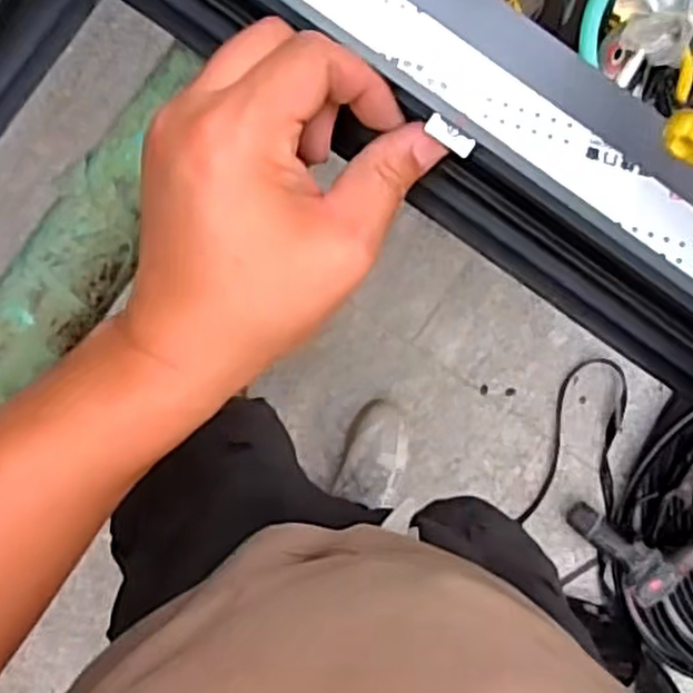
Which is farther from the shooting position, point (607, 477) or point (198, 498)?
point (607, 477)

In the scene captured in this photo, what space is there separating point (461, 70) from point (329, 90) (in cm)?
5.2

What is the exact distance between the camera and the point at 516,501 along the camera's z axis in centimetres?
150.9

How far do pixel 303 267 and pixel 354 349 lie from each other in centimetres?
118.5

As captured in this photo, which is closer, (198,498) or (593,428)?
(198,498)

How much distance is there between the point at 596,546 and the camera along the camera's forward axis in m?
1.50

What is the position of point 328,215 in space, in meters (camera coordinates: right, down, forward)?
(-0.007, -0.050, 0.302)

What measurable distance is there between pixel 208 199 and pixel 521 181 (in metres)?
0.12

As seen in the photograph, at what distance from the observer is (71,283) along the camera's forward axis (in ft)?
1.25

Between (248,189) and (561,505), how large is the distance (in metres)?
1.34

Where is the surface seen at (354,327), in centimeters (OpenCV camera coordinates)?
(1.5, -3.6, 147.6)

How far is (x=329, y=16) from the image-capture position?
0.980 feet

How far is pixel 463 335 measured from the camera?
4.849 feet

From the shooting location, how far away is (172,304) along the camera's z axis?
0.30 m

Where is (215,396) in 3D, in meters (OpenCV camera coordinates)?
(-0.050, 0.019, 0.316)

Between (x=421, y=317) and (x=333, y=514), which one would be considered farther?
(x=421, y=317)

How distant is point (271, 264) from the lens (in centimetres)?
29.3

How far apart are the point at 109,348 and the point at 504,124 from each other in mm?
174

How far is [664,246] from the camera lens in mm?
309

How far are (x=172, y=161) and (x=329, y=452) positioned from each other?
1.24 metres

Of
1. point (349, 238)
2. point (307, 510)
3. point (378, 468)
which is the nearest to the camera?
point (349, 238)

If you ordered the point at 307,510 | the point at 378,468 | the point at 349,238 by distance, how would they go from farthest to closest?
the point at 378,468 > the point at 307,510 > the point at 349,238

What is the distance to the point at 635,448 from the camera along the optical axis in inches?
59.24
